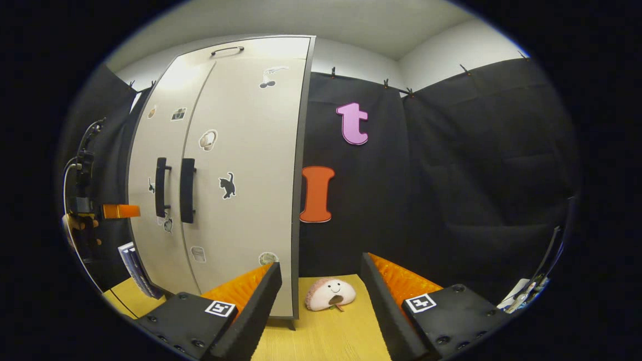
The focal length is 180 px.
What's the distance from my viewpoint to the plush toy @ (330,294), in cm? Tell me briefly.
Around 54.9 cm.

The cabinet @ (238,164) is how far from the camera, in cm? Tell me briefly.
Looks like 35.0 cm.

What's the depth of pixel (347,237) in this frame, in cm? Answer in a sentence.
The camera is 88.5 cm from pixel (347,237).

